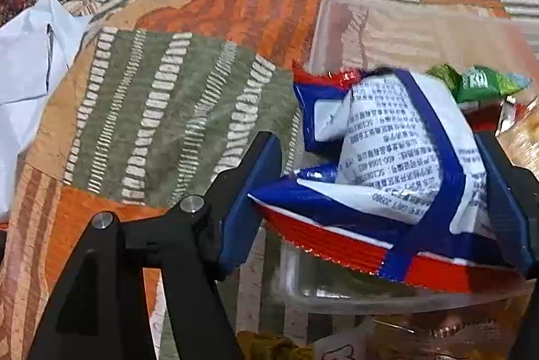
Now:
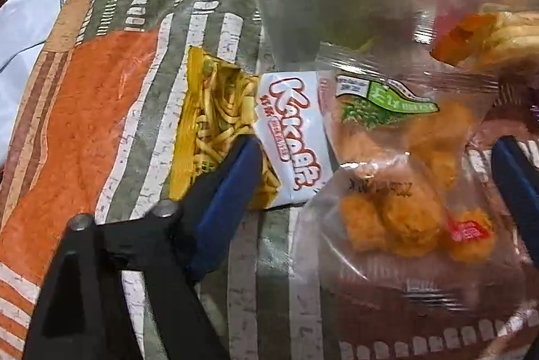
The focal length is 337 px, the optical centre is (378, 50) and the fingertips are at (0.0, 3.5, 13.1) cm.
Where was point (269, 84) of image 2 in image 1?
[322, 354]
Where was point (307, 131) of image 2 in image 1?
out of view
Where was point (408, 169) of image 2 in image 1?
out of view
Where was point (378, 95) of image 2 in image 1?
out of view
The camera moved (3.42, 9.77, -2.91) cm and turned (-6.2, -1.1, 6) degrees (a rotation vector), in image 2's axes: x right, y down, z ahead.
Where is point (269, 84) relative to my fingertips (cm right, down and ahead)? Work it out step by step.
In image 1: (322, 354)
Lens distortion: too large to triangulate
Estimated depth ≈ 13.3 cm
Right of the camera ≈ -4.5 cm
Down from the camera ≈ 1.4 cm
From the fingertips = (right, down, depth) − fingertips = (-4.5, 1.4, 13.3) − (0.0, 3.5, 13.1) = (-4.5, -2.1, 0.2) cm
Between the fingers? no
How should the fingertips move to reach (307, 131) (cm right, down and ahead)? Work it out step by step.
In image 1: out of view, so can't triangulate
Estimated depth ≈ 12.4 cm
Right of the camera = (x − centre x) × depth / focal length = (307 − 378) × 12.4 / 337 = -2.6 cm
Down from the camera = (y − centre y) × depth / focal length = (131 − 50) × 12.4 / 337 = 3.0 cm
From the fingertips = (right, down, depth) − fingertips = (-2.6, 3.0, 12.4) − (0.0, 3.5, 13.1) = (-2.6, -0.5, -0.7) cm
Between the fingers? maybe
